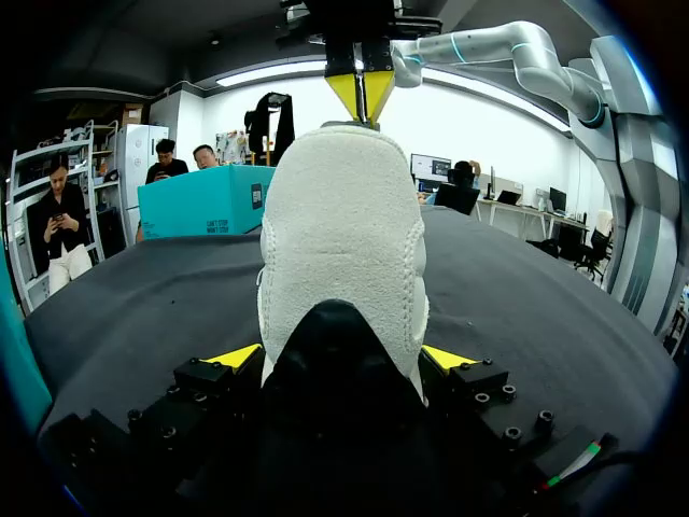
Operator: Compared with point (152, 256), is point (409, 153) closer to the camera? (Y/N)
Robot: N
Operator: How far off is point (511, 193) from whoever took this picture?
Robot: roughly 2.45 meters
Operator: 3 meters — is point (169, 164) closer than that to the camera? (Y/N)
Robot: Y
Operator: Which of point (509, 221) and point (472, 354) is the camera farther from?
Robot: point (509, 221)
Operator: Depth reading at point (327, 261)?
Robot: roughly 0.07 meters
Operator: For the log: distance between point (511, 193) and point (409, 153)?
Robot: roughly 1.60 meters
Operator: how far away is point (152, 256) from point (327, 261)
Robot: roughly 0.40 meters
